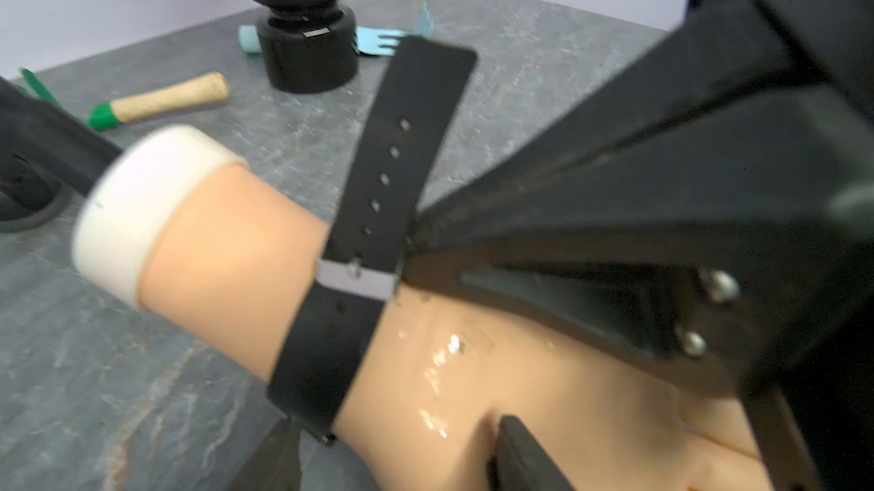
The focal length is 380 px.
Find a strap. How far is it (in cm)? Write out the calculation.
Position in the image: (427, 74)
Edges: (300, 423), (440, 43)
Size in the image = √((440 − 300)² + (423 − 43)²) = 405 px
Physical size ≈ 8.9 cm
Distance from the camera = focal length × physical size / size in the image = 380 × 8.9 / 405 = 8.4 cm
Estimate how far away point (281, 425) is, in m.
0.089
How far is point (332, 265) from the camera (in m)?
0.085
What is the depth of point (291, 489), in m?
0.090
